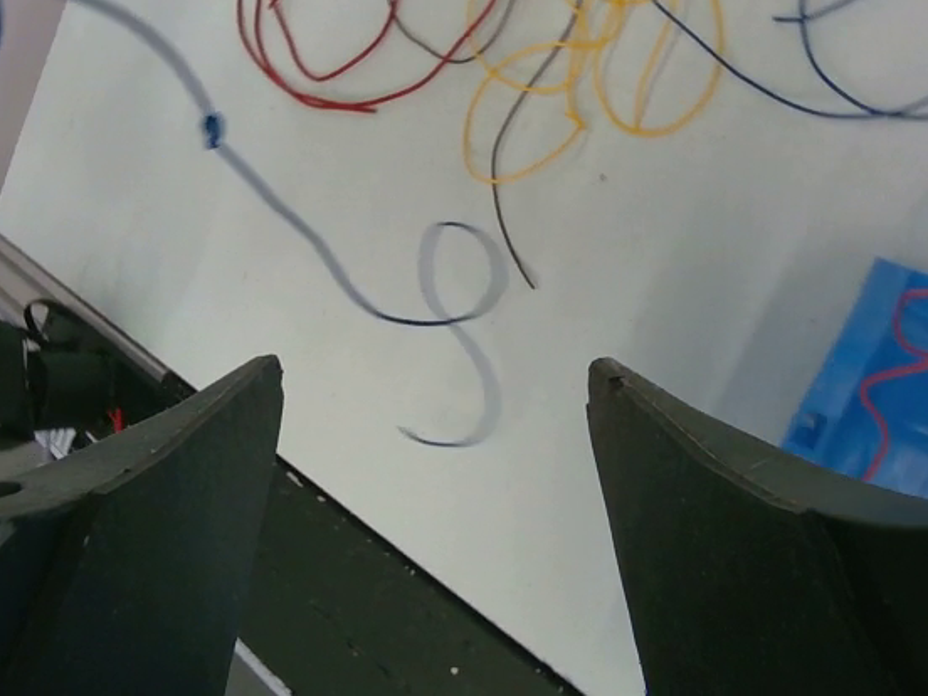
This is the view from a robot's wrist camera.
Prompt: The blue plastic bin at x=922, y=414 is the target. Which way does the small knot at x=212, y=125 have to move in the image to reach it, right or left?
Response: right

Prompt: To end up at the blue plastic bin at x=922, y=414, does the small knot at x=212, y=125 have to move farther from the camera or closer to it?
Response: closer

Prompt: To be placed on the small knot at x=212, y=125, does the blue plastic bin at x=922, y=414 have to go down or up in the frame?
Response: up

